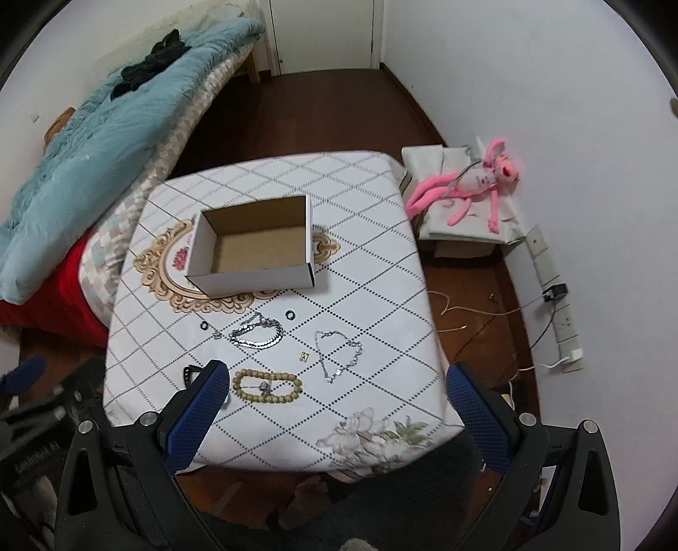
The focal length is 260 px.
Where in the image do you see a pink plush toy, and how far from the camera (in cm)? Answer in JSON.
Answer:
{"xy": [470, 182], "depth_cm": 73.0}

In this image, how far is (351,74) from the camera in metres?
1.617

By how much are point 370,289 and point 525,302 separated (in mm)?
667

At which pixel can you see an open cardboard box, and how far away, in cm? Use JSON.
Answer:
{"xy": [254, 246], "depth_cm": 41.5}

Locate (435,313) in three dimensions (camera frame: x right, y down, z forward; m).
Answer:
(0.326, 0.083, 0.821)

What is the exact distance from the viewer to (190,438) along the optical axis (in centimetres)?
6.9

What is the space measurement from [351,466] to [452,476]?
0.496 feet

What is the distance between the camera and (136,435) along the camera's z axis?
52 millimetres

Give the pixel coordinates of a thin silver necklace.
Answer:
(339, 354)

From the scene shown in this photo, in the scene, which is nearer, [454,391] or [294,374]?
[454,391]

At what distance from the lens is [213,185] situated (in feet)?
1.588

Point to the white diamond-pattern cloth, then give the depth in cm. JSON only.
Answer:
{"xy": [382, 297], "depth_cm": 37.8}

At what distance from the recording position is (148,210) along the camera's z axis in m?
0.469

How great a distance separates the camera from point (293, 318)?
36.7 centimetres

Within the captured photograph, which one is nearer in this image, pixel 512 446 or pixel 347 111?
pixel 512 446

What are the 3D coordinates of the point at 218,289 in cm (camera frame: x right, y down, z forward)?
(-18.0, 0.2, 36.7)

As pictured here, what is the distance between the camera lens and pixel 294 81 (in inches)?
62.19

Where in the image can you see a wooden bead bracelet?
(268, 385)

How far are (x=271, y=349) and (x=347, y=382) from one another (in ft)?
0.373

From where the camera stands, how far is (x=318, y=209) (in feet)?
1.464

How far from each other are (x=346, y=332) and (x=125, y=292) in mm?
431

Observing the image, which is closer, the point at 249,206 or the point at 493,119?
the point at 249,206

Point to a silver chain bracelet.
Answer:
[257,333]
